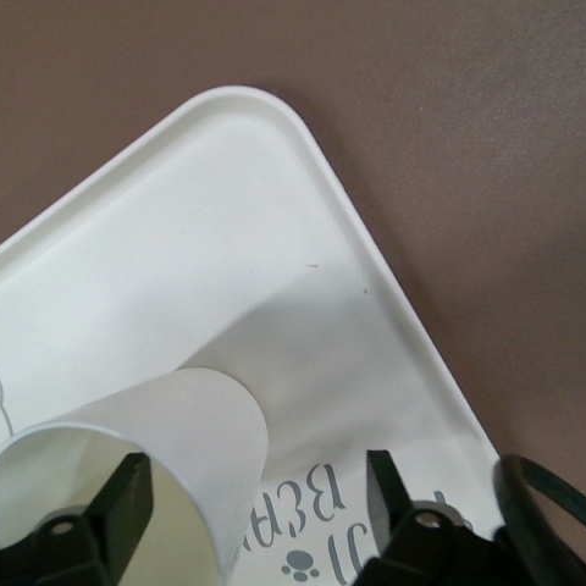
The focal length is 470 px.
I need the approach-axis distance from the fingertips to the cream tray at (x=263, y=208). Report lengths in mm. Still 30 millimeters.
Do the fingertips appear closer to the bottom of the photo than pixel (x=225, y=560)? No.
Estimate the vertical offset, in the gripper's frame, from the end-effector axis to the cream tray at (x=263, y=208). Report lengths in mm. Move 91 millimeters up.
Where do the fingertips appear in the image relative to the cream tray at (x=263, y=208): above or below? In the image, the fingertips are below the cream tray at (x=263, y=208).
